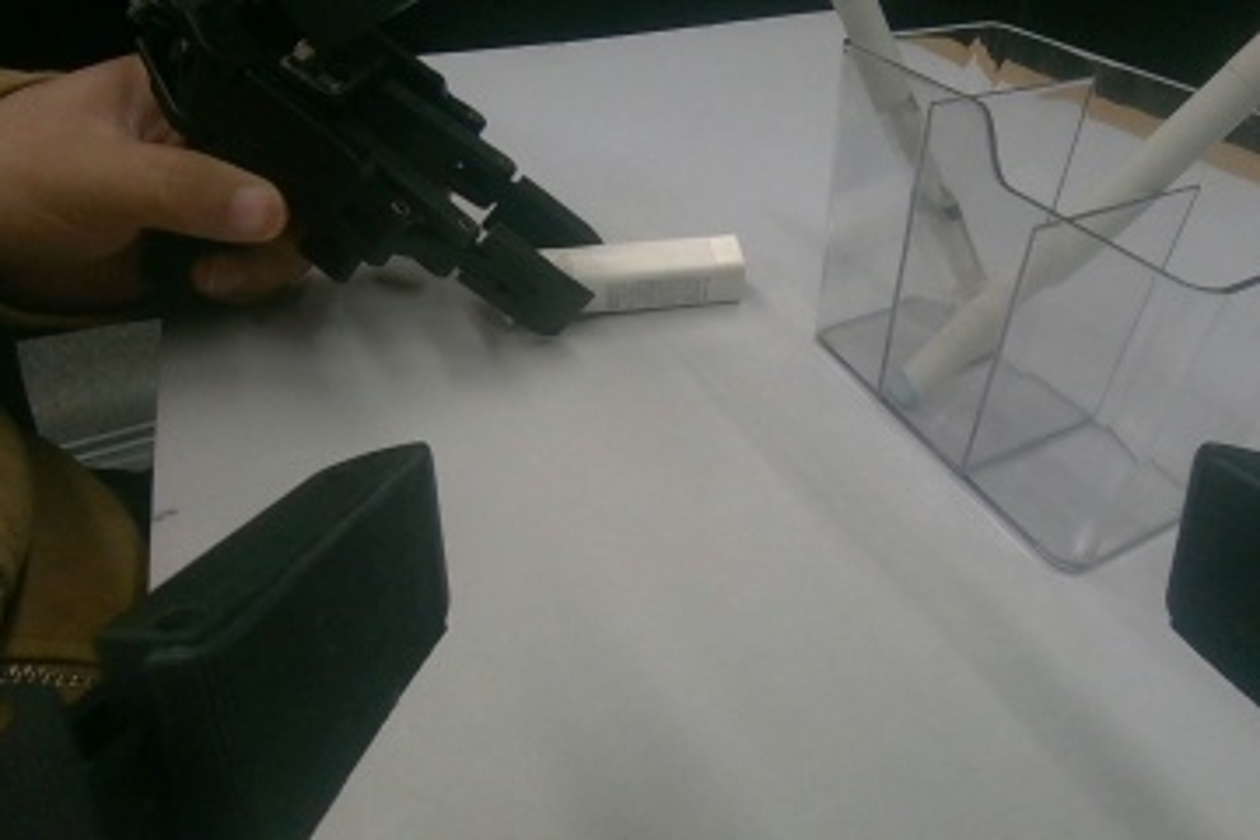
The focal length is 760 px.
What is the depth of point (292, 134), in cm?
21.0
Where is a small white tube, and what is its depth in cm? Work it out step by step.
Pixel: (666, 271)
Opposite edges: (643, 244), (648, 307)
Apparent size = √((648 − 643)² + (307 − 244)²) = 63 px
True size ≈ 2.3 cm
Distance from the camera = focal length × true size ÷ apparent size = 760 × 2.3 ÷ 63 = 27.7 cm
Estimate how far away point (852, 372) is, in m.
0.261
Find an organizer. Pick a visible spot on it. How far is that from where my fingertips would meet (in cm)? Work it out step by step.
Where the fingertips would meet: at (783, 464), depth ≈ 11.2 cm
Organizer: at (1170, 288), depth ≈ 14.7 cm
Ahead = object depth − fingertip depth = 14.7 − 11.2 = 3.5 cm
Right of the fingertips ≈ 7.8 cm
Down from the fingertips ≈ -3.2 cm
Straight-line distance = √(ahead² + right² + down²) = √(3.5² + 7.8² + (-3.2)²) = 9.1 cm
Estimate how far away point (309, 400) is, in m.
0.245
